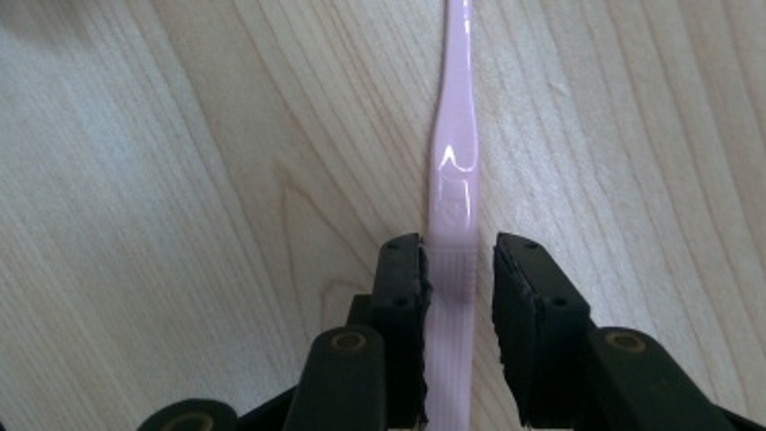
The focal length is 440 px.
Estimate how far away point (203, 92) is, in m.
0.110
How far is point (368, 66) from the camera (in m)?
0.111
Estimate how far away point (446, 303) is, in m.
0.102
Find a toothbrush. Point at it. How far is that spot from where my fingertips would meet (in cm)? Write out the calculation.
Where the fingertips would meet: pixel (454, 278), depth ≈ 11.2 cm
Toothbrush: pixel (452, 221), depth ≈ 11.7 cm
Ahead = object depth − fingertip depth = 11.7 − 11.2 = 0.5 cm
Right of the fingertips ≈ 0.0 cm
Down from the fingertips ≈ -1.5 cm
Distance = √(ahead² + right² + down²) = √(0.5² + 0.0² + (-1.5)²) = 1.6 cm
